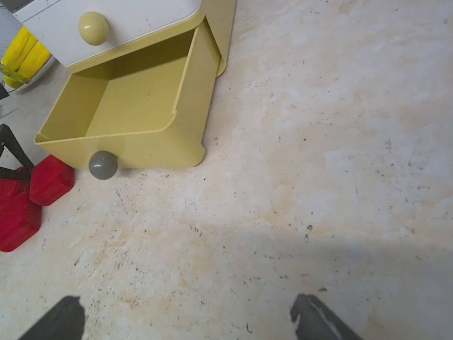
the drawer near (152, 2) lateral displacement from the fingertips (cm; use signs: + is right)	-3.6
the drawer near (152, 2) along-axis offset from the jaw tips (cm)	20.7
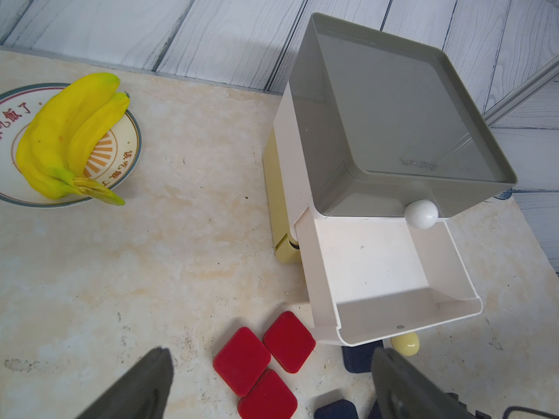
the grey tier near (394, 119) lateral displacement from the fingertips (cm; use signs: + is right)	12.8
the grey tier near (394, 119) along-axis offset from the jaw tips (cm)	18.8
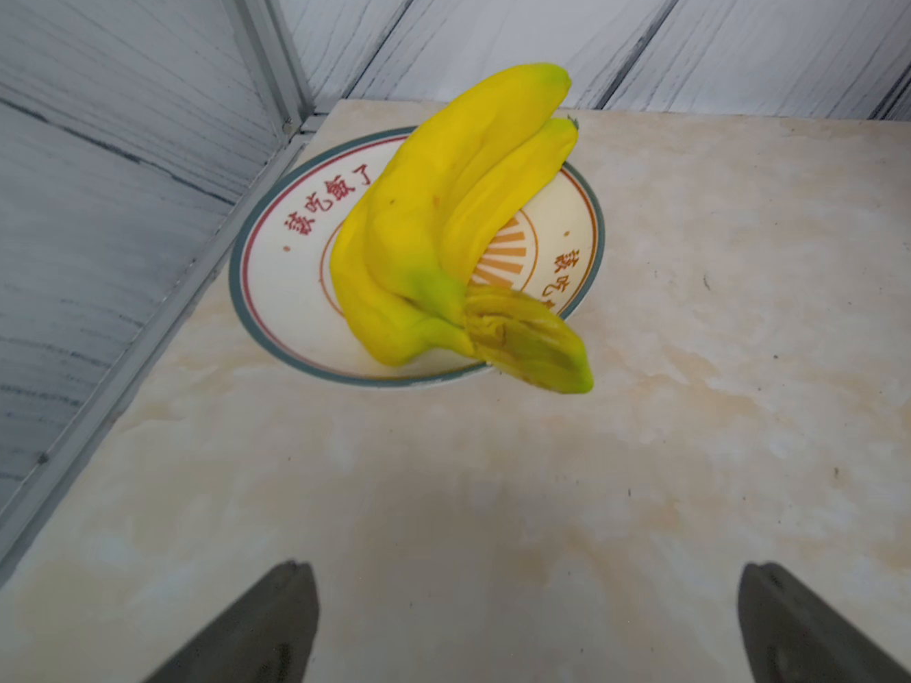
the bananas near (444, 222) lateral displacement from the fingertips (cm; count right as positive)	-3.1
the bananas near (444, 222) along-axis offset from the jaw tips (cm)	14.6
